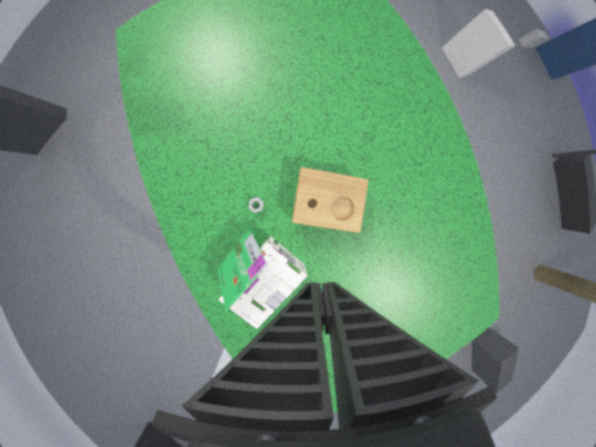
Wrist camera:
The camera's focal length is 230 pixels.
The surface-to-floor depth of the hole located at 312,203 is 1.3 cm.
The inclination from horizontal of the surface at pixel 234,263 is 64°.
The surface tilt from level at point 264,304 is 0°.
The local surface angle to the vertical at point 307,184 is 90°.
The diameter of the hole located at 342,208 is 3.3 cm.
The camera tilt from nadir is 6°.
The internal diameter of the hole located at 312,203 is 1.4 cm.
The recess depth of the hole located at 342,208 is 0.7 cm.
